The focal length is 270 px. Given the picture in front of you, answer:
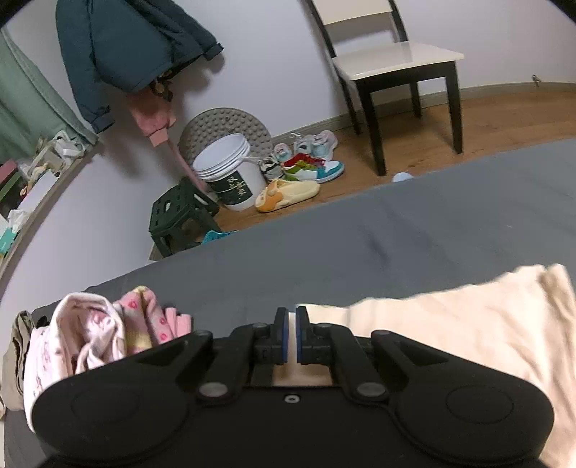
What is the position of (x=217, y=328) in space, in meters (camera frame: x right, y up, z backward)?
(-0.064, -0.066, -0.214)

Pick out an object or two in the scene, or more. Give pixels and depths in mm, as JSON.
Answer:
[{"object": "sheet", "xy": [360, 245], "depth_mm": 211}, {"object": "cream garment", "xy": [450, 331], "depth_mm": 138}, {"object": "chair", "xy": [396, 65], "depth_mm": 638}, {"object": "green stool", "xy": [180, 220], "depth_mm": 944}, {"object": "white bucket", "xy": [230, 173], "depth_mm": 1023}]

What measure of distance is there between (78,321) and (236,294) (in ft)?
0.444

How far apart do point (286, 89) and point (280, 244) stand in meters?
1.180

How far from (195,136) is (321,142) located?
2.063ft

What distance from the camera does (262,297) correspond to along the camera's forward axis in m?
0.216

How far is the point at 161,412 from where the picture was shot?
4.3cm

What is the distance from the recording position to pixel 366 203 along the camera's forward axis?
0.235 m

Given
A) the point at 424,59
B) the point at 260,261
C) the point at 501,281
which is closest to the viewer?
the point at 501,281

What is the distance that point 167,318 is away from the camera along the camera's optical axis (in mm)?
222

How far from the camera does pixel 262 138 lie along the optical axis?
4.243ft

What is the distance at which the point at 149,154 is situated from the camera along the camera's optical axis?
1206mm

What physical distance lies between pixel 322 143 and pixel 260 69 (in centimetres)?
47.5

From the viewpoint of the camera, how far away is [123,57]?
599mm

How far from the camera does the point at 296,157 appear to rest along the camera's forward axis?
3.583 ft

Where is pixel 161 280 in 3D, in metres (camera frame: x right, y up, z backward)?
(-0.150, -0.035, -0.279)

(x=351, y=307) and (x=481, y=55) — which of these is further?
(x=481, y=55)

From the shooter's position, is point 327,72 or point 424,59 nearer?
point 424,59
